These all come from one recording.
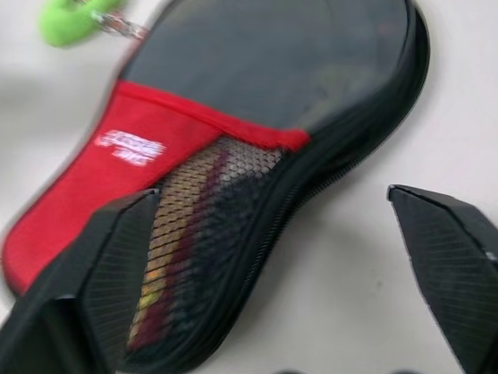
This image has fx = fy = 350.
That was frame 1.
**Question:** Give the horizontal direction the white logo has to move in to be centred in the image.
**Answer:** right

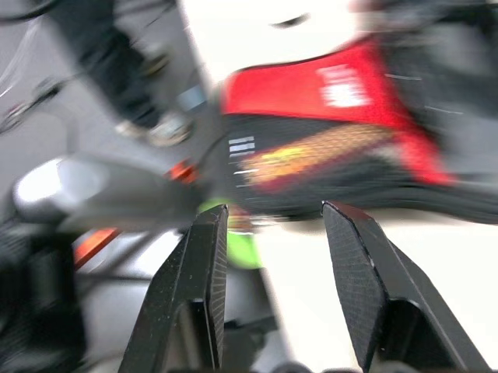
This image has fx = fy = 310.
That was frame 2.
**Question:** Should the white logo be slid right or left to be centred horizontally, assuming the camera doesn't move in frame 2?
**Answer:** left

